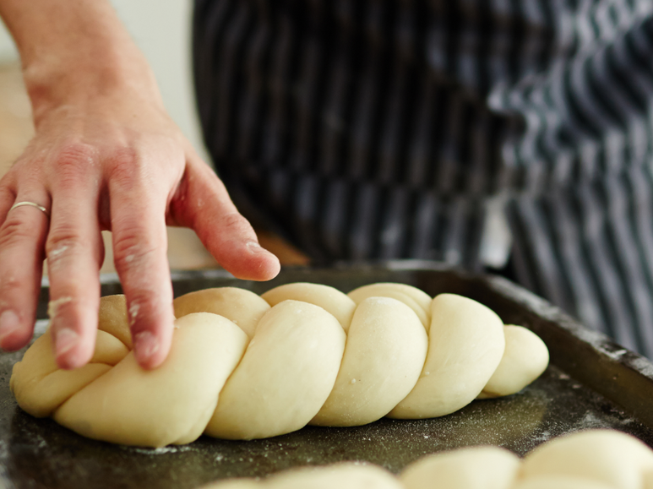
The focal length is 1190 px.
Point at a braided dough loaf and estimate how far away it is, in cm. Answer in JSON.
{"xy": [284, 363], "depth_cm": 63.1}
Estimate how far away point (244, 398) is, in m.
0.616
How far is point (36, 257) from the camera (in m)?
0.626
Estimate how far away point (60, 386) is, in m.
0.612
